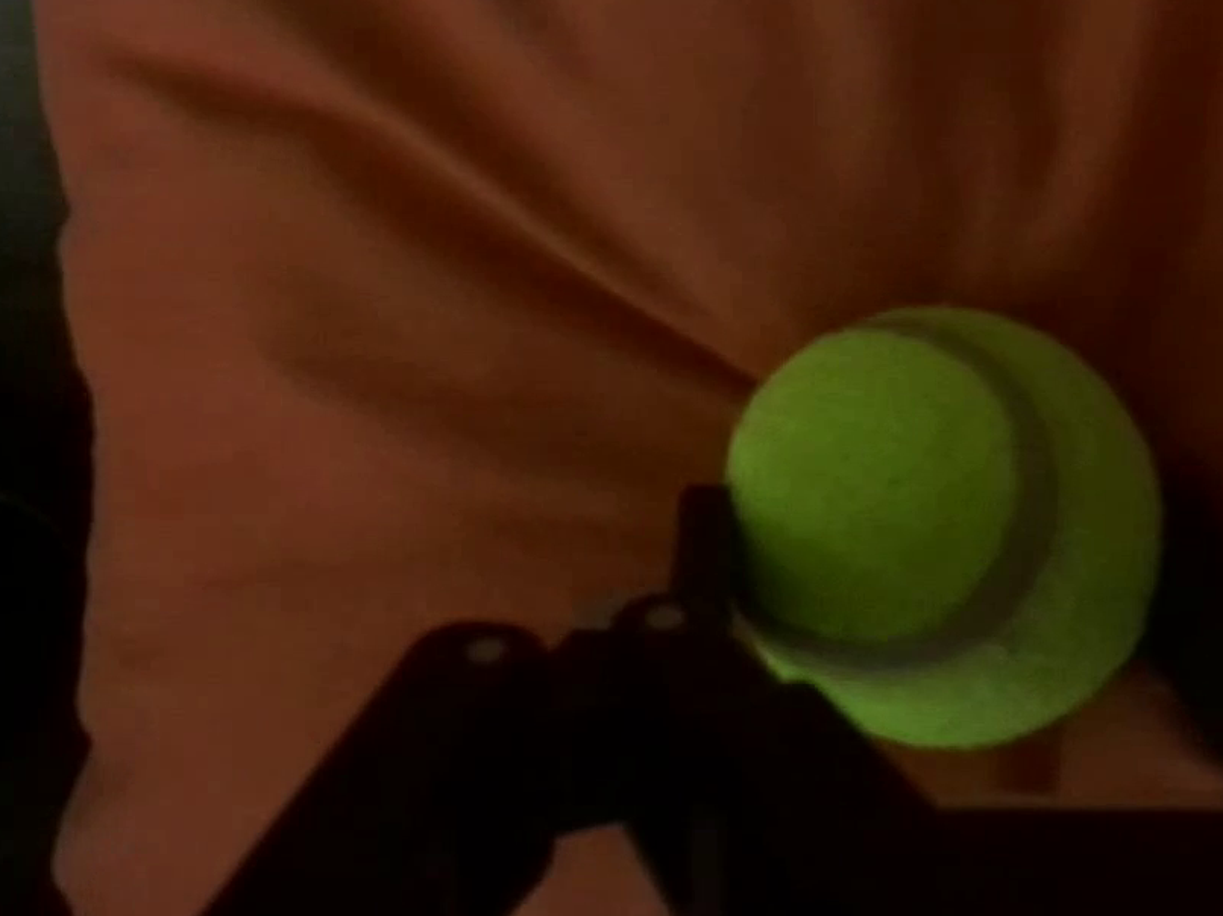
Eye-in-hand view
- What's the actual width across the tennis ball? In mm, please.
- 54 mm
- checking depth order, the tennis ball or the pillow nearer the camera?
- the tennis ball
